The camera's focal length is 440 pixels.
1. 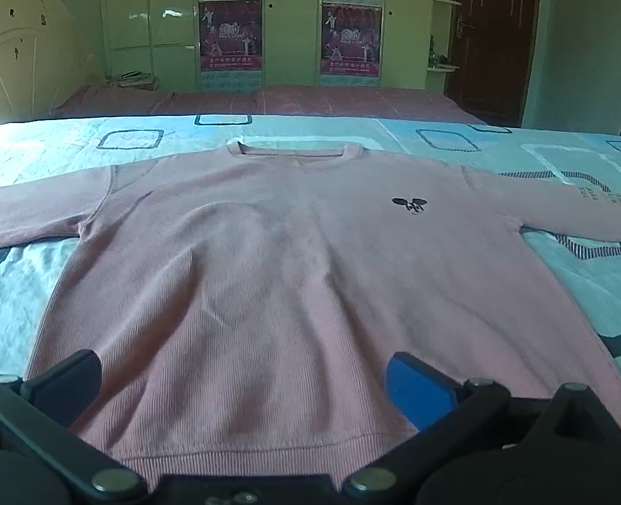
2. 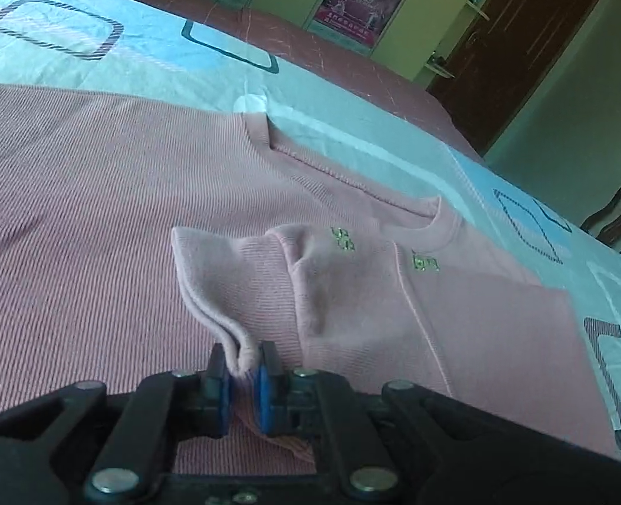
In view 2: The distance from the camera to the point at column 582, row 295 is 0.5 m.
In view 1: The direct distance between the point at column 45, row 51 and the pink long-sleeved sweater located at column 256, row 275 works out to 1.8 m.
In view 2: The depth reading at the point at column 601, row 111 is 2.6 m.
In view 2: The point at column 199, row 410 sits 0.1 m from the camera.
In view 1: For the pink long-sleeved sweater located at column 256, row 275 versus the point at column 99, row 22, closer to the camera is the pink long-sleeved sweater located at column 256, row 275.
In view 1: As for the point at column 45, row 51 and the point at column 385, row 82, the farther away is the point at column 385, row 82.
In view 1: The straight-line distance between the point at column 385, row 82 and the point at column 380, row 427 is 2.9 m.
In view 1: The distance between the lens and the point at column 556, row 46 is 3.0 m.
